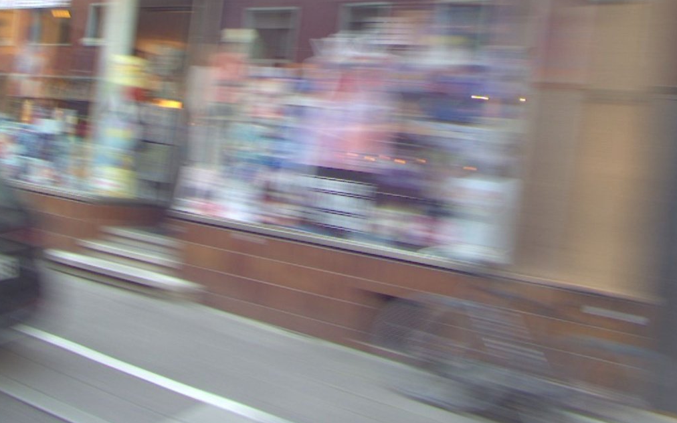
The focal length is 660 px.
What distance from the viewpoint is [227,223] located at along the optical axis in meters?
5.98

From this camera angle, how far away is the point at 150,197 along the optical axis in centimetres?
800

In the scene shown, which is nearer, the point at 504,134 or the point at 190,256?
the point at 504,134

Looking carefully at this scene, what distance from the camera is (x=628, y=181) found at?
15.5 feet

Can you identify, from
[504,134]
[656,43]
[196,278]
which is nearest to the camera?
[656,43]

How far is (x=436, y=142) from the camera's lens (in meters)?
5.85

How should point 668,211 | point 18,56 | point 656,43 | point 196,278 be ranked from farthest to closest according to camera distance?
1. point 18,56
2. point 196,278
3. point 668,211
4. point 656,43

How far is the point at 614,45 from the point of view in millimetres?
4740

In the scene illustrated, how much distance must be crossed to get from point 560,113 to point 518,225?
83 cm

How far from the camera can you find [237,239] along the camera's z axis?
19.5ft

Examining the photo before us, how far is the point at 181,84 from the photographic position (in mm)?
7758

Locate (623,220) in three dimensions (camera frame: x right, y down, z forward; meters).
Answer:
(1.92, 0.05, 4.72)

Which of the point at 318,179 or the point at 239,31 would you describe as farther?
the point at 239,31

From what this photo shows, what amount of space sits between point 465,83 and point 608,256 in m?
1.86

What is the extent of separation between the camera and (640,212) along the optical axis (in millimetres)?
4684

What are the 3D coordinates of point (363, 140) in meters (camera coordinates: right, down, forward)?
(0.20, -0.58, 5.61)

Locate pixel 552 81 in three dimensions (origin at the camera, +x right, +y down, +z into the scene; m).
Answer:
(1.34, -0.79, 4.28)

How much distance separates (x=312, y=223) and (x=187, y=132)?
283 cm

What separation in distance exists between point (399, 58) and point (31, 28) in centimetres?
529

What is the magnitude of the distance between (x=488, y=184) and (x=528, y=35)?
44.8 inches

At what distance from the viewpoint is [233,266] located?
5.97m

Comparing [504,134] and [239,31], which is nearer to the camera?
[504,134]

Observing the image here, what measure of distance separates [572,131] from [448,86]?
130 cm
